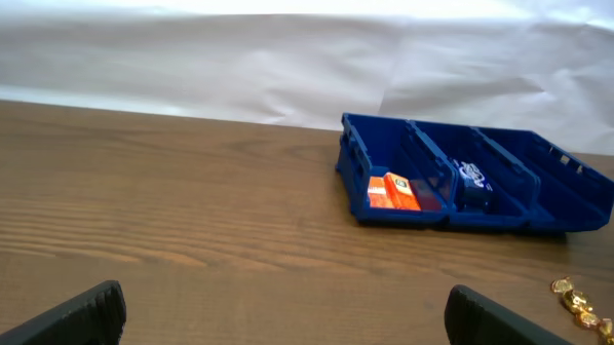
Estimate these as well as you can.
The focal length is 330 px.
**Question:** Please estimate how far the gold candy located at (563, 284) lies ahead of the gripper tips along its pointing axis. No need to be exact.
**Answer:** Approx. 21 centimetres.

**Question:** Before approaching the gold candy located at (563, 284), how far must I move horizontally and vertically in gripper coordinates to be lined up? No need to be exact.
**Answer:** Right 29 centimetres, down 18 centimetres.

